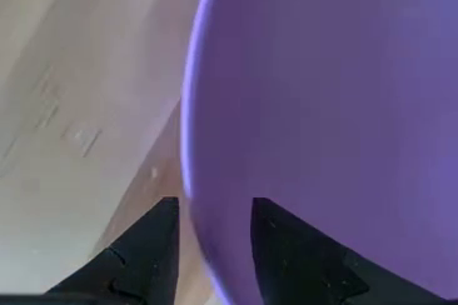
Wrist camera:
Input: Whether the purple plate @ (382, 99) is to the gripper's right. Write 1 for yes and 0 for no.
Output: 1
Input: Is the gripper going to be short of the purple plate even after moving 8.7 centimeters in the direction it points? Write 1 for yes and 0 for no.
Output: 0
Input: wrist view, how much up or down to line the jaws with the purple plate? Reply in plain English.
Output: In the gripper's frame, the purple plate's up/down displacement from the approach line is 2.3 centimeters up.
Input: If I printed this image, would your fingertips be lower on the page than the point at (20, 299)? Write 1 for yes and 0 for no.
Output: 0.
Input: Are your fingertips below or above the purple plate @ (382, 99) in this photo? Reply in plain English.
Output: The fingertips appear below the purple plate @ (382, 99) in the photo.
